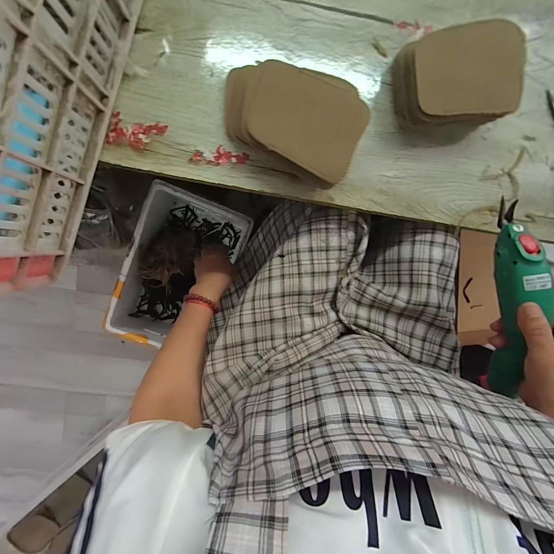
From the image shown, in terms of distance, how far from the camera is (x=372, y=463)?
14.7 centimetres

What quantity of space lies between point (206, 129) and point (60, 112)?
135 millimetres

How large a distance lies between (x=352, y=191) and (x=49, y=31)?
0.310 metres

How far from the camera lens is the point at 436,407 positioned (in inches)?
7.95

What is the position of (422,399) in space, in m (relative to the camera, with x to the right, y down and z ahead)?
(0.112, 0.094, 0.207)

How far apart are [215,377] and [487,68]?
46.2cm

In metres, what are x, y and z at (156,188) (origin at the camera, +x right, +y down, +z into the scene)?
(-0.291, -0.214, 0.643)

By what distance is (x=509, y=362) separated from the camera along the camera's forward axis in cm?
32.5

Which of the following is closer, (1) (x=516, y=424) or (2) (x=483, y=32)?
(1) (x=516, y=424)

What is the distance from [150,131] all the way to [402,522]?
1.337 ft

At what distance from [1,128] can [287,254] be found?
28.4 centimetres

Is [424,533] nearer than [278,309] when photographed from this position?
Yes

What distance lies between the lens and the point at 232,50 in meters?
0.307

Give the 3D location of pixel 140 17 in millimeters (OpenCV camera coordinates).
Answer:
(-149, -282, 293)

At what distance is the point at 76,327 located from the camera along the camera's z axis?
2.719 ft

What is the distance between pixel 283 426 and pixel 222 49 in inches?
15.26

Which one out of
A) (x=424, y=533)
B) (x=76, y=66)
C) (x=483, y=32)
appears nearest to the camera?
(x=424, y=533)

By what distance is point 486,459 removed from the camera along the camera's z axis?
17.6cm

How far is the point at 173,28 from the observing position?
301 millimetres

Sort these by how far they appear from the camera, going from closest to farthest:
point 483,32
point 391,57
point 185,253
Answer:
point 483,32 → point 391,57 → point 185,253

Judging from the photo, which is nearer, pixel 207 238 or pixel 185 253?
pixel 185 253

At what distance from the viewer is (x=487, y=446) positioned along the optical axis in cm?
18.7

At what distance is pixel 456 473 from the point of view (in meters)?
0.154
